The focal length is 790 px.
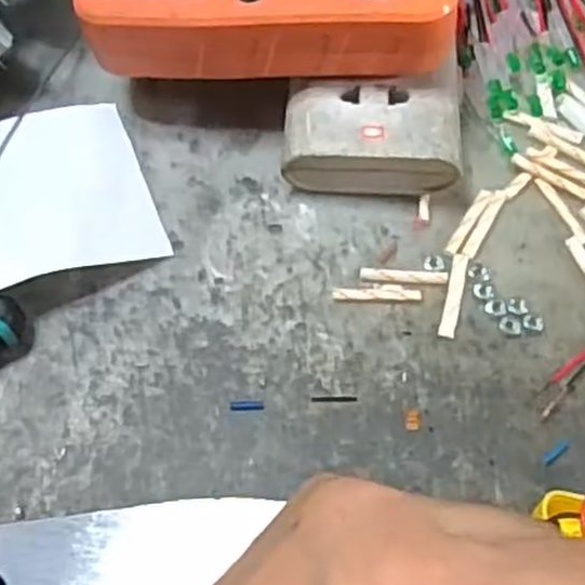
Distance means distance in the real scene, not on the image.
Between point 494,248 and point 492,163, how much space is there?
0.036 metres

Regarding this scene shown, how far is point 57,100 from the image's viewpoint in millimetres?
306

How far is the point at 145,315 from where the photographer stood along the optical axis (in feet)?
0.892

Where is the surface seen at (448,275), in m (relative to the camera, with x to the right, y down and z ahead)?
(0.055, -0.006, 0.277)

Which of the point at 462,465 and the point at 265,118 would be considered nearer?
the point at 462,465

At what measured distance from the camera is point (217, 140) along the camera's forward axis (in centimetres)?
30.0

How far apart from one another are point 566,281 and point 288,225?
0.332 feet

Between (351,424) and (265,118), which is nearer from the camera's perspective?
(351,424)

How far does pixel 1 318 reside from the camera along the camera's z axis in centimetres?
25.3

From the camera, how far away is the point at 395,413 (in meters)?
0.261

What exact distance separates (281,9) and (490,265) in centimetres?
11.6

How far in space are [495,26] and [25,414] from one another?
230mm

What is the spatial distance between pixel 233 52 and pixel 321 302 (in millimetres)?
90

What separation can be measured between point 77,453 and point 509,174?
0.181 metres

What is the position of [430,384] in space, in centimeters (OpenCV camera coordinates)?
(4.6, 3.0, 26.5)

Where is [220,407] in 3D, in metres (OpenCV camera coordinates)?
(-0.023, 0.036, 0.260)

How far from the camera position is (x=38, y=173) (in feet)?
0.906

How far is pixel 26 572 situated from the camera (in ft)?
0.748

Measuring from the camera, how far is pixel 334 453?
25.6 cm

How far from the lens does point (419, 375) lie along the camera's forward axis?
26.6 centimetres
